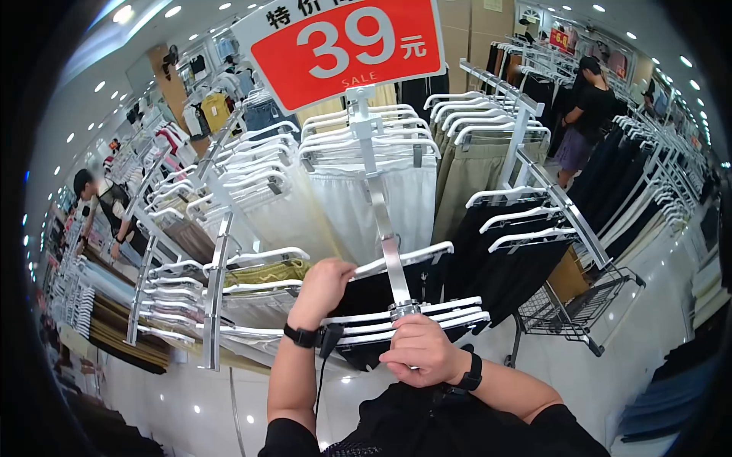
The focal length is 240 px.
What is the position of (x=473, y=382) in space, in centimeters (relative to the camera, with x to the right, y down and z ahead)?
(14.6, 23.5, 29.6)

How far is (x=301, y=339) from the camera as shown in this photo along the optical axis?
14.03 inches

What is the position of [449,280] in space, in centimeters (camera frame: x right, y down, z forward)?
(29.5, 20.0, 97.6)

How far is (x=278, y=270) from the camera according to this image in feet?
2.035

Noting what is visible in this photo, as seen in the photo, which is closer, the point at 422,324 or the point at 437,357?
the point at 437,357

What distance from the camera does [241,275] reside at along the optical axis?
0.598 metres

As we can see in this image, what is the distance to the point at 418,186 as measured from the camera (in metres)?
0.620

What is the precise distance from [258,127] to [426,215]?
152.3 cm

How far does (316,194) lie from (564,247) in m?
0.787

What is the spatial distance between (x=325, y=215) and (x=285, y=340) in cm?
44.4

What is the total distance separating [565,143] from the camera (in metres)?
1.441

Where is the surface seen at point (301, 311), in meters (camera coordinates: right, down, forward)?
(-0.138, 0.133, 0.373)

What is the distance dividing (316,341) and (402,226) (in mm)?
462

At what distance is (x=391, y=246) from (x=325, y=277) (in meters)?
0.130

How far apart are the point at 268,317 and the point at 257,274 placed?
14.3cm

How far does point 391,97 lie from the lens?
155.5 cm

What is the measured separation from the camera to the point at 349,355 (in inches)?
29.24

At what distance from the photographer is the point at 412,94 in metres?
1.617

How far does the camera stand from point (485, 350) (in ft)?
4.240
